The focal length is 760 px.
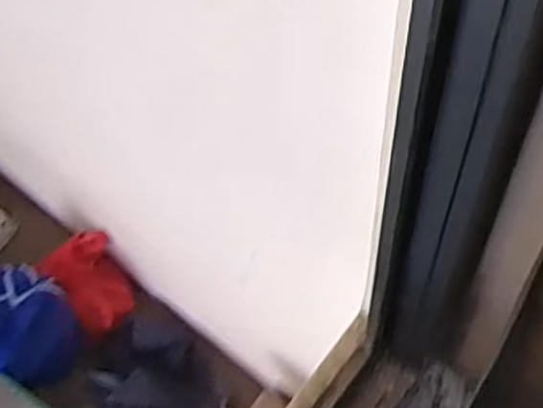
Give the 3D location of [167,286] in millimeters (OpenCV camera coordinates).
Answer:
(-221, 174, 1639)

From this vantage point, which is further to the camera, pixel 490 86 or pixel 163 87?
pixel 163 87

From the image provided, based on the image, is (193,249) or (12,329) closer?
(12,329)

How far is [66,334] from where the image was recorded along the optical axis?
59.53 inches

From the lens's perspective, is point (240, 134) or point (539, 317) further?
point (240, 134)

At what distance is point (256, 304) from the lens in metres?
1.632

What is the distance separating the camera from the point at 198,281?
1.660m

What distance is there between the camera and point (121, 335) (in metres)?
1.554

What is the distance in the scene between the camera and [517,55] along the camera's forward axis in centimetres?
40.4

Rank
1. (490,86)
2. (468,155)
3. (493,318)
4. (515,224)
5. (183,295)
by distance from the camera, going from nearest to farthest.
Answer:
(490,86) → (468,155) → (515,224) → (493,318) → (183,295)

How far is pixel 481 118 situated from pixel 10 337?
1202mm

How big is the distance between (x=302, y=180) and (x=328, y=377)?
3.108 feet

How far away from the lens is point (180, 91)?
1838 mm

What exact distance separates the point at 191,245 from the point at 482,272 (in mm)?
1120

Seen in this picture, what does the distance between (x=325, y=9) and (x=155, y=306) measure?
796 mm

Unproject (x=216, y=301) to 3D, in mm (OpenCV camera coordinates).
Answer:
(-115, 205, 1638)

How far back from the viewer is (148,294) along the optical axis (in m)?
1.598

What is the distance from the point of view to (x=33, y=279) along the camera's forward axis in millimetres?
1522

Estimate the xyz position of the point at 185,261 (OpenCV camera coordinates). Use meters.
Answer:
(-0.187, 0.125, 1.681)

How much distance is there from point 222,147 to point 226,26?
1.132 ft

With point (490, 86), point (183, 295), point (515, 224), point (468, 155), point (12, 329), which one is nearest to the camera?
point (490, 86)

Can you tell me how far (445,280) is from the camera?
0.638 meters

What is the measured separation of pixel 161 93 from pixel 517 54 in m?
1.504
